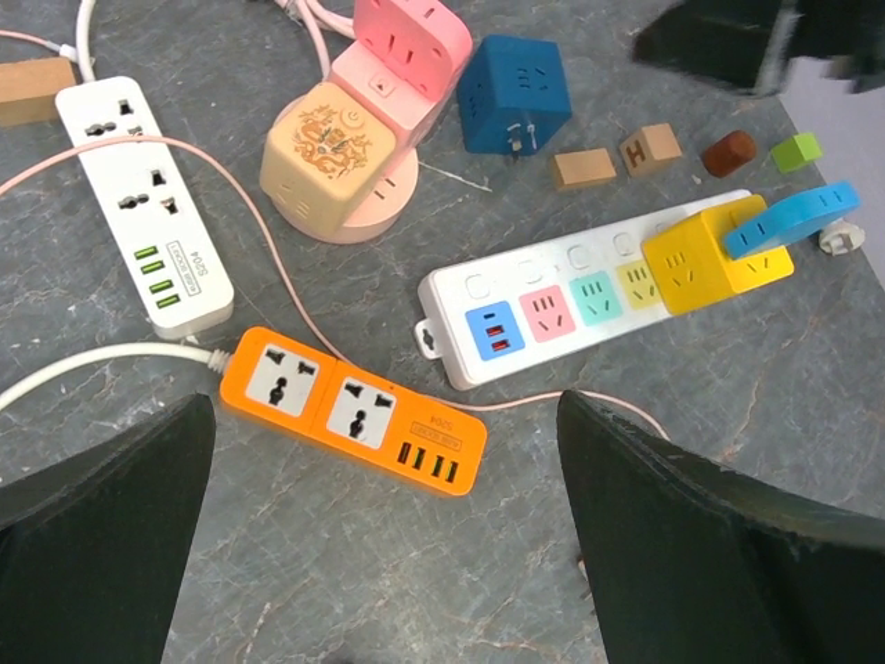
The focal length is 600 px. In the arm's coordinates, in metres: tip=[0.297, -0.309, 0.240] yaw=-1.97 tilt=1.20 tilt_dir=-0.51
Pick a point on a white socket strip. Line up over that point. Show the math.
White socket strip: pixel (526, 305)
Where the gripper would land: (284, 475)
Offset right in the picture: about 0.151 m
Offset up in the picture: about 0.110 m
Picture right, in the arm's axes = (cos(yaw), sin(yaw)) = (cos(-1.97), sin(-1.97)) = (-0.389, -0.921)
Picture up, in the arm's axes = (-sin(yaw), cos(yaw)) = (0.921, -0.389)
Move = offset right * picture right + offset up * picture up = 0.151 * (-0.389, -0.921) + 0.110 * (0.921, -0.389) = (0.043, -0.182) m
Goal = tip + move = (0.297, -0.309) + (0.043, -0.182) = (0.340, -0.491) m
Distance to move = sqrt(0.043^2 + (-0.182)^2) = 0.187 m
Lined up already (within 0.02 m)? 0.187 >= 0.02, so no
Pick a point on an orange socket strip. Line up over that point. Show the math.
Orange socket strip: pixel (297, 390)
Where the gripper would land: (284, 475)
Offset right in the picture: about 0.002 m
Offset up in the picture: about 0.044 m
Picture right, in the arm's axes = (cos(yaw), sin(yaw)) = (cos(-1.97), sin(-1.97)) = (-0.389, -0.921)
Picture up, in the arm's axes = (-sin(yaw), cos(yaw)) = (0.921, -0.389)
Move = offset right * picture right + offset up * picture up = 0.002 * (-0.389, -0.921) + 0.044 * (0.921, -0.389) = (0.040, -0.019) m
Goal = tip + move = (0.297, -0.309) + (0.040, -0.019) = (0.337, -0.328) m
Distance to move = sqrt(0.040^2 + (-0.019)^2) = 0.044 m
Lined up already (within 0.02 m)? 0.044 >= 0.02, so no
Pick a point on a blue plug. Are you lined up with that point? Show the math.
Blue plug: pixel (819, 206)
Where the gripper would land: (284, 475)
Offset right in the picture: about 0.273 m
Offset up in the picture: about 0.138 m
Picture right, in the arm's axes = (cos(yaw), sin(yaw)) = (cos(-1.97), sin(-1.97)) = (-0.389, -0.921)
Picture up, in the arm's axes = (-sin(yaw), cos(yaw)) = (0.921, -0.389)
Move = offset right * picture right + offset up * picture up = 0.273 * (-0.389, -0.921) + 0.138 * (0.921, -0.389) = (0.021, -0.305) m
Goal = tip + move = (0.297, -0.309) + (0.021, -0.305) = (0.318, -0.614) m
Distance to move = sqrt(0.021^2 + (-0.305)^2) = 0.306 m
Lined up (within 0.02 m)? 0.306 >= 0.02, so no
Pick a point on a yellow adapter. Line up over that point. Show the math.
Yellow adapter: pixel (701, 277)
Where the gripper would land: (284, 475)
Offset right in the picture: about 0.260 m
Offset up in the picture: about 0.126 m
Picture right, in the arm's axes = (cos(yaw), sin(yaw)) = (cos(-1.97), sin(-1.97)) = (-0.389, -0.921)
Picture up, in the arm's axes = (-sin(yaw), cos(yaw)) = (0.921, -0.389)
Move = offset right * picture right + offset up * picture up = 0.260 * (-0.389, -0.921) + 0.126 * (0.921, -0.389) = (0.015, -0.288) m
Goal = tip + move = (0.297, -0.309) + (0.015, -0.288) = (0.312, -0.597) m
Distance to move = sqrt(0.015^2 + (-0.288)^2) = 0.288 m
Lined up already (within 0.02 m)? 0.288 >= 0.02, so no
